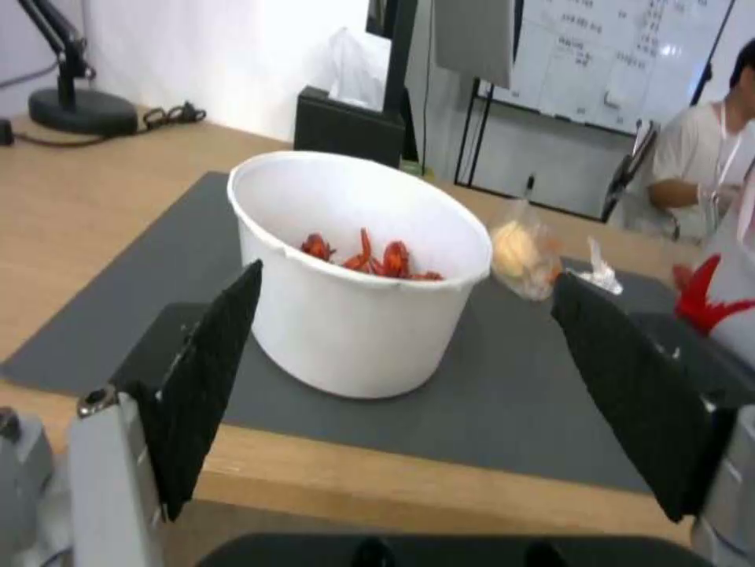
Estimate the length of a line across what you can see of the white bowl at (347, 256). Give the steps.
True size: about 21.8 cm
Edges: (305, 381), (379, 165)
Size in pixels = sqrt((379 - 305)^2 + (381 - 165)^2) = 228 px
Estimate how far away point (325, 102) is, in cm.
67.8
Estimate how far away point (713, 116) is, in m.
1.876
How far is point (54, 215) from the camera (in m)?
0.398
